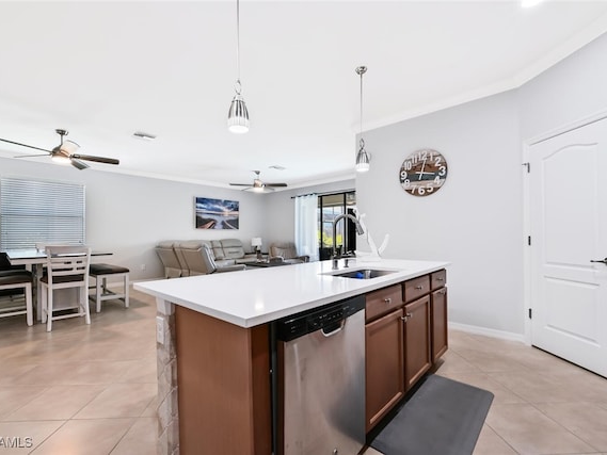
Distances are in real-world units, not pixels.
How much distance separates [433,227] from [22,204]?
668cm

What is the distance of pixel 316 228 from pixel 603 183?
19.6 ft

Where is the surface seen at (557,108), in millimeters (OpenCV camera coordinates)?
(2233, -1051, 2590)

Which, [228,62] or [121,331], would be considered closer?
[228,62]

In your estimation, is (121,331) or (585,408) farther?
(121,331)

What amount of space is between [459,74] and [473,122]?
24.6 inches

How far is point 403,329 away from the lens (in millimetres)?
1861

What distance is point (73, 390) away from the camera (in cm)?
208

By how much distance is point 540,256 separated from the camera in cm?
276

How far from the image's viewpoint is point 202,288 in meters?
1.45

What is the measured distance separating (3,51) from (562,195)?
4.77 m

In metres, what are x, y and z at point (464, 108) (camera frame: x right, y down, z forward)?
(1.77, -1.31, 3.22)

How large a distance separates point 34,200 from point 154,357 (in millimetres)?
4600

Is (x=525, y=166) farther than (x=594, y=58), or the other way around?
(x=525, y=166)

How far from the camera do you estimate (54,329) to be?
343 cm

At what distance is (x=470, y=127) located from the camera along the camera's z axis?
3.19m

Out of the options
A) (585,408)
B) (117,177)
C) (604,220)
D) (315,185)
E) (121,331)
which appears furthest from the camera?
(315,185)

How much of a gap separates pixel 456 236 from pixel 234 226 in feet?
20.8

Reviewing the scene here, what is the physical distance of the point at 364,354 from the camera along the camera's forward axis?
147cm

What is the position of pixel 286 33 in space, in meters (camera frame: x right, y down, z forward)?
(-0.13, -1.44, 2.15)

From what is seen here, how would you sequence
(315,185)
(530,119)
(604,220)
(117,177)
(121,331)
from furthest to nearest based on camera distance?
(315,185)
(117,177)
(121,331)
(530,119)
(604,220)

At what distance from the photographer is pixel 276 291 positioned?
138 cm

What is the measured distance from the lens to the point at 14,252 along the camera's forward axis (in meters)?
4.17
